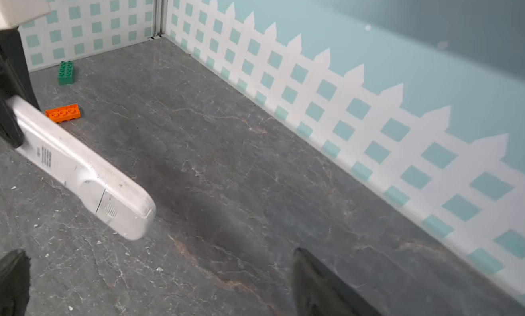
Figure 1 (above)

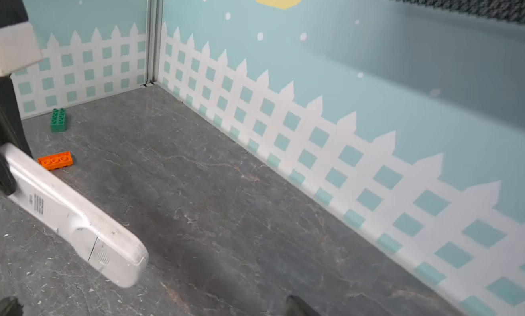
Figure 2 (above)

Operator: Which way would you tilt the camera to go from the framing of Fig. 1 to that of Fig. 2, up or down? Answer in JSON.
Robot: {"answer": "up"}
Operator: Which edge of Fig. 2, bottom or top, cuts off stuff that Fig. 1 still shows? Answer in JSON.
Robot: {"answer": "bottom"}
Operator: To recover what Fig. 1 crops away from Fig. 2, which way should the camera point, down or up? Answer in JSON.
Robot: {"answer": "up"}
